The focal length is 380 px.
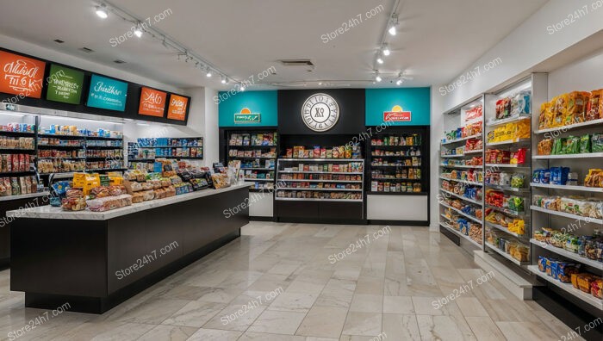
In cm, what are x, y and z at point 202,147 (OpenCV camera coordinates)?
(-240, -55, 927)

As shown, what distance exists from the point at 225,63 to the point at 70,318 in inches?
188

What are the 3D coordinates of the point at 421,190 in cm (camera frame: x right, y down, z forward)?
(289, 49, 916)

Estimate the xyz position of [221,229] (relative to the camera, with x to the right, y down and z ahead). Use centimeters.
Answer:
(-137, 101, 654)

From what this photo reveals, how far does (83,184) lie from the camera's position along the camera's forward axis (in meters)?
4.16

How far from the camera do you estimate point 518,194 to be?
17.4 ft

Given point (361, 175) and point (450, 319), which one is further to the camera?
point (361, 175)

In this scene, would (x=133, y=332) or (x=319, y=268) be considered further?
(x=319, y=268)

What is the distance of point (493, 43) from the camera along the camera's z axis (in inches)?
218

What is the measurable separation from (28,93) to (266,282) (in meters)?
4.42

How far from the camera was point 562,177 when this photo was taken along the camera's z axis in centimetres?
389

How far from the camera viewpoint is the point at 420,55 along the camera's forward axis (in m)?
6.26

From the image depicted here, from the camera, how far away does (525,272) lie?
4.81 m

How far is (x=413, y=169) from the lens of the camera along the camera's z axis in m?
9.21

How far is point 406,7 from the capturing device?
432cm

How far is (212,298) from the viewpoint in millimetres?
4254

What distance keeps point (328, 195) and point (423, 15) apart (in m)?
5.47

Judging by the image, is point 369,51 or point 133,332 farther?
point 369,51

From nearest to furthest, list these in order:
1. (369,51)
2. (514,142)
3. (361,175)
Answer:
(514,142) < (369,51) < (361,175)

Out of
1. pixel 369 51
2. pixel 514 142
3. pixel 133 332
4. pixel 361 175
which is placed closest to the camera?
pixel 133 332

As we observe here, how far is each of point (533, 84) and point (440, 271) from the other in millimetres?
2699

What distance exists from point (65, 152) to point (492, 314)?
7889 millimetres

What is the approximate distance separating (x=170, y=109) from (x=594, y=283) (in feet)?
26.2
